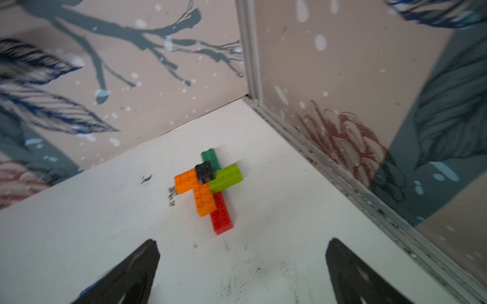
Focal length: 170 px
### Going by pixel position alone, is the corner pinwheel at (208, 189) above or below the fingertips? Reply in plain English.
In the 2D image, the corner pinwheel at (208, 189) is above the fingertips.

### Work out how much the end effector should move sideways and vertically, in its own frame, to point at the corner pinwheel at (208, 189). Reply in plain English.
Move 2.5 inches to the left and 4.5 inches down.

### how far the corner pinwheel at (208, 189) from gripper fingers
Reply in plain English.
My estimate: 9.1 inches.

